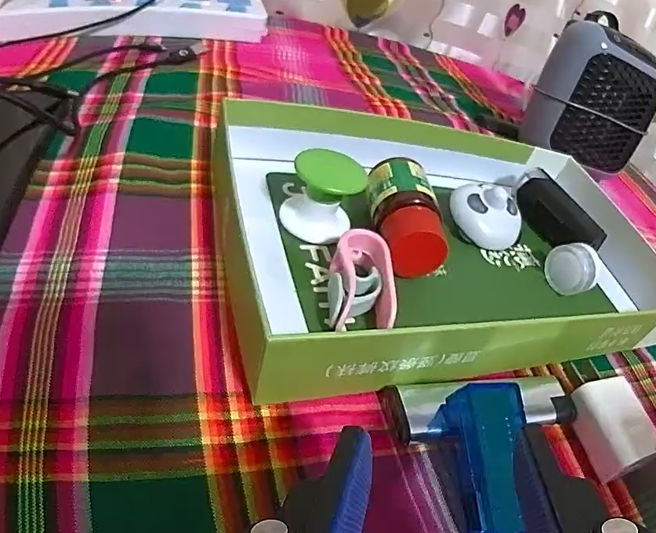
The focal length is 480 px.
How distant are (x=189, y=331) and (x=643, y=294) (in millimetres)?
253

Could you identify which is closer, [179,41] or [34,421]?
[34,421]

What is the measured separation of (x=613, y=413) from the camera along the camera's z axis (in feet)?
0.522

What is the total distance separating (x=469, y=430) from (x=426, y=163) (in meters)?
0.183

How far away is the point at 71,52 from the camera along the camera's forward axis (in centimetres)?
31.4

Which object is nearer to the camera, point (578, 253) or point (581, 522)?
point (581, 522)

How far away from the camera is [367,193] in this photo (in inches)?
9.93

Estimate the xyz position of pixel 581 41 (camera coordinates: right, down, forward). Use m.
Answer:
(0.181, -0.178, 0.303)

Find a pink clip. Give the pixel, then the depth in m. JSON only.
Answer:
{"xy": [369, 284], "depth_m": 0.187}

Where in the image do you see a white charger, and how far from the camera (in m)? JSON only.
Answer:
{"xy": [616, 429], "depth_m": 0.153}

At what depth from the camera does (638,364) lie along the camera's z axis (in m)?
0.214

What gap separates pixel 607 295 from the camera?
9.92 inches

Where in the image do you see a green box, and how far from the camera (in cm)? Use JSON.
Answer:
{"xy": [440, 354], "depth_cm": 15.8}

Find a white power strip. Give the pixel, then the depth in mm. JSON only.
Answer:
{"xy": [191, 22], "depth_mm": 368}

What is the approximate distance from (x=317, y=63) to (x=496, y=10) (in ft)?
0.919

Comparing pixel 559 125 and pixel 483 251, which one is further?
pixel 559 125

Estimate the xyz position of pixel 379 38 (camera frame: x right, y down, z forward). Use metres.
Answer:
(0.048, -0.265, 0.517)

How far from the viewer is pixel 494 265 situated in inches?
9.41

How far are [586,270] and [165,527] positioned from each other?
0.223 meters

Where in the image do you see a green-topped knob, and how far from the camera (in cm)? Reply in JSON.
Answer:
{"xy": [322, 182], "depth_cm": 19.8}

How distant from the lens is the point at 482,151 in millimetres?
285

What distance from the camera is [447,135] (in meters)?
0.271

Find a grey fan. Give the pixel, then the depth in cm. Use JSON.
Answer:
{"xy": [596, 103], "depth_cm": 32.4}
